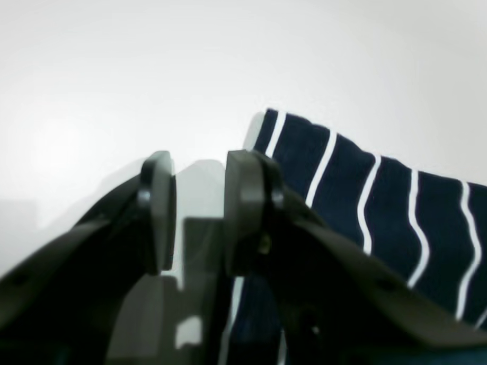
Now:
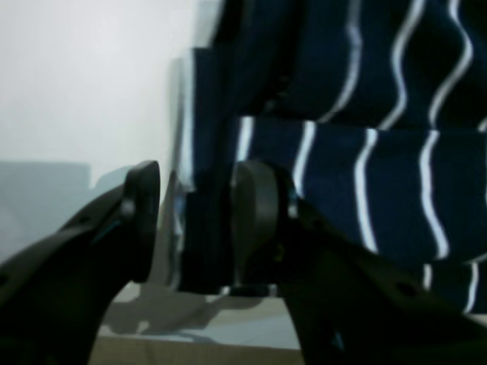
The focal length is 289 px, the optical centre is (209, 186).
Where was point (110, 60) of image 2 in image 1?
out of view
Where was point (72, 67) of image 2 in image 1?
out of view
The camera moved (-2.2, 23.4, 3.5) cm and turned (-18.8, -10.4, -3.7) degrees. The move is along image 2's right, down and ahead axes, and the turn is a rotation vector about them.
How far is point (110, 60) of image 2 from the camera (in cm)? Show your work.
Match in image 1: out of view, so can't triangulate
Depth ≈ 13.1 cm
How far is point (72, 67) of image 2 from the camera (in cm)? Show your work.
Match in image 1: out of view, so can't triangulate
Depth ≈ 12.9 cm
